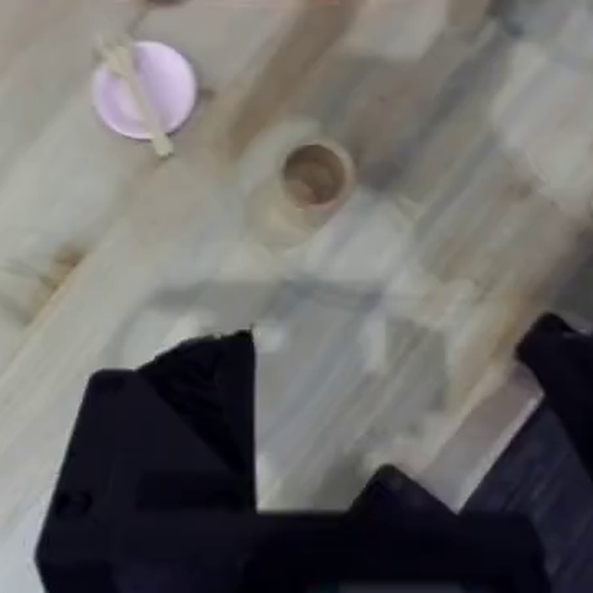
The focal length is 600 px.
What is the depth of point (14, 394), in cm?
46.5
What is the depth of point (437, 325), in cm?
48.0
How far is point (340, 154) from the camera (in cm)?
42.7
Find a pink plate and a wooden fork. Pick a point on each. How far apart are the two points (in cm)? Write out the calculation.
Pink plate: pixel (163, 66), depth: about 48.0 cm
Wooden fork: pixel (116, 46), depth: about 47.6 cm
Difference in the image plane: about 4.0 cm
Depth difference = 48.0 - 47.6 = 0.4 cm
Straight-line distance = sqrt(difference in the image plane^2 + depth difference^2) = sqrt(4.0^2 + 0.4^2) = 4.0 cm
